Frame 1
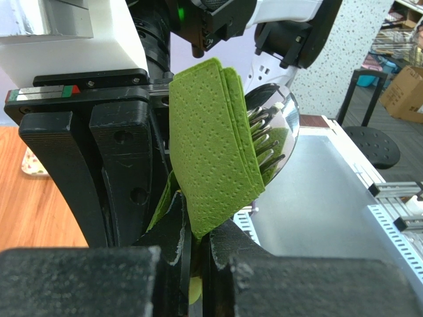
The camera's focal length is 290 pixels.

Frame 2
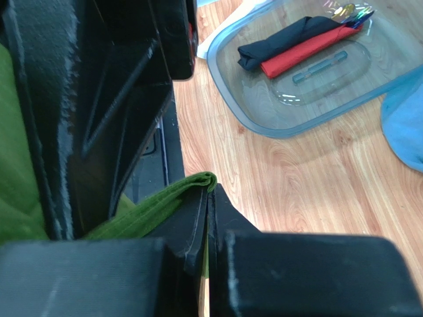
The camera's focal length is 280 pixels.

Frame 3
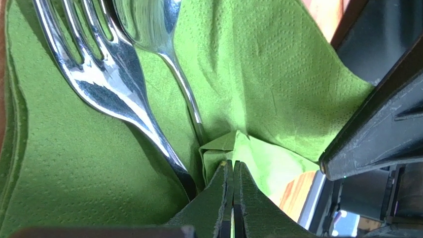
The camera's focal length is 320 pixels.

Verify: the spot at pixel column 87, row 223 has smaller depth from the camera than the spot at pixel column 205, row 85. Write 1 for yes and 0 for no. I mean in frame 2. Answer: 1
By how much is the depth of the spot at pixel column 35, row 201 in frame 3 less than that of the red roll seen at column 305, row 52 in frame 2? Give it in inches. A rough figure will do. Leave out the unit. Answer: 17
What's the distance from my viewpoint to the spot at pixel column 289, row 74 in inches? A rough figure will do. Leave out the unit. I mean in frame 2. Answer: 21
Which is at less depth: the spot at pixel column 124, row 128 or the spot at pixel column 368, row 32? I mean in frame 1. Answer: spot at pixel column 124, row 128
